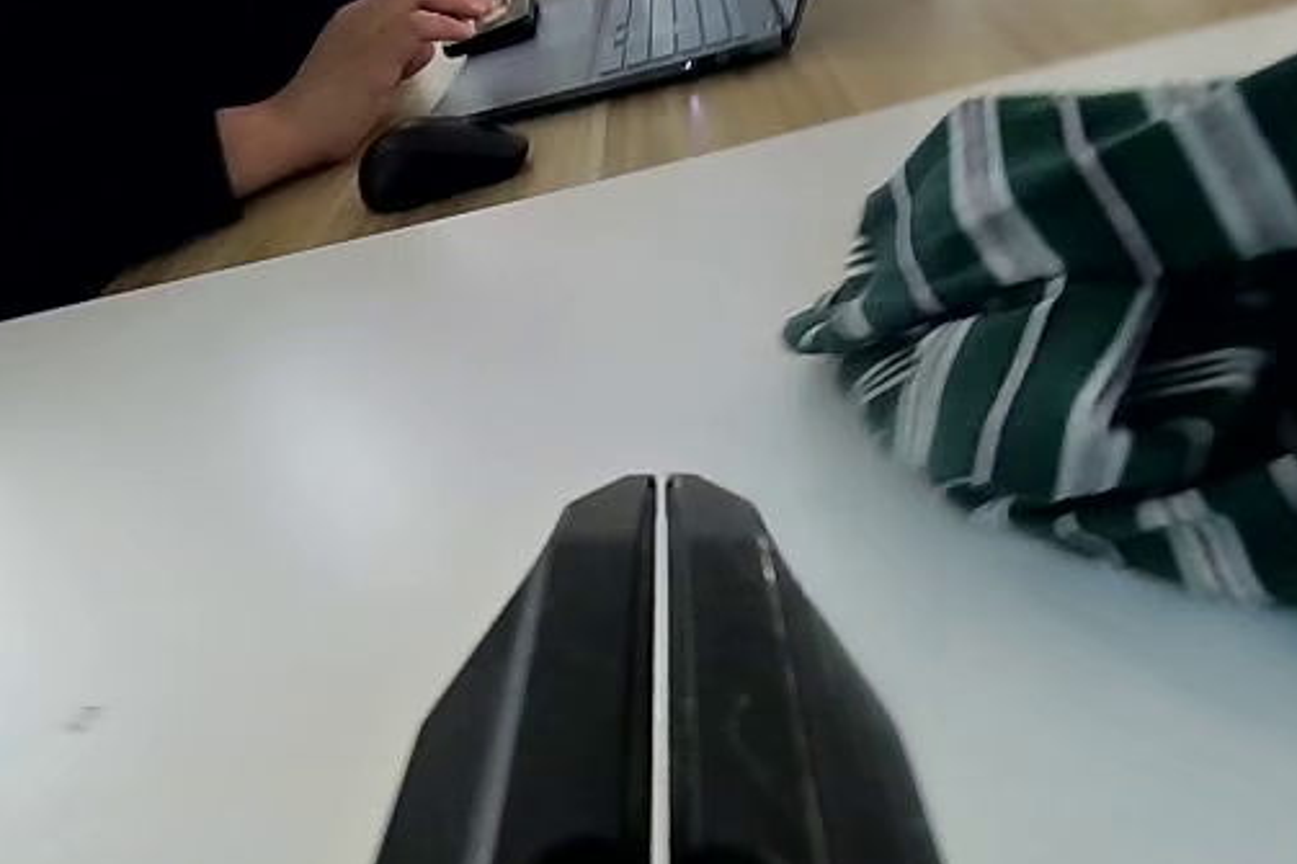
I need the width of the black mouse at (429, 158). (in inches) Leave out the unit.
1.8
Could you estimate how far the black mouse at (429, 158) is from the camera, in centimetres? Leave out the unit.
44.1
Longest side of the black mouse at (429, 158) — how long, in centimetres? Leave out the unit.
9.3
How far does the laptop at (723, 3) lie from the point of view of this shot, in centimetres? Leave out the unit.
54.6
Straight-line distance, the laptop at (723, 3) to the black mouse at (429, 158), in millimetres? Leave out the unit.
251
